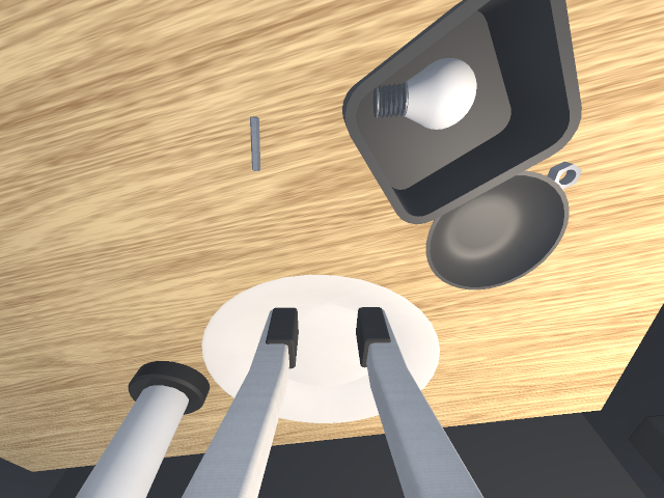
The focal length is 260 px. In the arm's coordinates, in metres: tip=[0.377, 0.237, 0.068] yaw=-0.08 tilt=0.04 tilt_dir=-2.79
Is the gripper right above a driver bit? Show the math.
Driver bit: at (255, 143)
Going straight down, the gripper lands at: (330, 206)
Gap right in the image ≈ -0.051 m
Gap up in the image ≈ 0.046 m
Image right, in the arm's axes = (cos(yaw), sin(yaw)) = (cos(-0.08), sin(-0.08)) = (0.997, -0.080)
Image up, in the arm's axes = (-sin(yaw), cos(yaw)) = (0.080, 0.997)
Move = gap right * image right + gap up * image up = -0.051 * (0.997, -0.080) + 0.046 * (0.080, 0.997) = (-0.047, 0.050) m
Target = tip + move = (0.377, 0.237) + (-0.047, 0.050) = (0.330, 0.287) m
Length of the move = sqrt((-0.047)^2 + 0.050^2) = 0.069 m
Lined up (within 0.02 m)? 0.069 >= 0.02, so no
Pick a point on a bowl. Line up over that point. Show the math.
Bowl: at (499, 233)
Going straight down, the gripper lands at: (330, 206)
Gap right in the image ≈ 0.140 m
Gap up in the image ≈ -0.019 m
Image right, in the arm's axes = (cos(yaw), sin(yaw)) = (cos(-0.08), sin(-0.08)) = (0.997, -0.080)
Image up, in the arm's axes = (-sin(yaw), cos(yaw)) = (0.080, 0.997)
Move = gap right * image right + gap up * image up = 0.140 * (0.997, -0.080) + (-0.019) * (0.080, 0.997) = (0.138, -0.030) m
Target = tip + move = (0.377, 0.237) + (0.138, -0.030) = (0.515, 0.207) m
Length of the move = sqrt(0.138^2 + (-0.030)^2) = 0.141 m
Lined up to begin with (within 0.02 m)? 0.141 >= 0.02, so no
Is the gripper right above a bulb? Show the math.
Bulb: at (430, 94)
Going straight down, the gripper lands at: (330, 206)
Gap right in the image ≈ 0.051 m
Gap up in the image ≈ 0.077 m
Image right, in the arm's axes = (cos(yaw), sin(yaw)) = (cos(-0.08), sin(-0.08)) = (0.997, -0.080)
Image up, in the arm's axes = (-sin(yaw), cos(yaw)) = (0.080, 0.997)
Move = gap right * image right + gap up * image up = 0.051 * (0.997, -0.080) + 0.077 * (0.080, 0.997) = (0.057, 0.073) m
Target = tip + move = (0.377, 0.237) + (0.057, 0.073) = (0.434, 0.310) m
Length of the move = sqrt(0.057^2 + 0.073^2) = 0.093 m
Lined up (within 0.02 m)? 0.093 >= 0.02, so no
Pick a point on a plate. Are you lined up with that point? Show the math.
Plate: at (322, 343)
Going straight down, the gripper lands at: (330, 206)
Gap right in the image ≈ -0.005 m
Gap up in the image ≈ -0.162 m
Image right, in the arm's axes = (cos(yaw), sin(yaw)) = (cos(-0.08), sin(-0.08)) = (0.997, -0.080)
Image up, in the arm's axes = (-sin(yaw), cos(yaw)) = (0.080, 0.997)
Move = gap right * image right + gap up * image up = -0.005 * (0.997, -0.080) + (-0.162) * (0.080, 0.997) = (-0.018, -0.161) m
Target = tip + move = (0.377, 0.237) + (-0.018, -0.161) = (0.359, 0.076) m
Length of the move = sqrt((-0.018)^2 + (-0.161)^2) = 0.162 m
Lined up (within 0.02 m)? 0.162 >= 0.02, so no
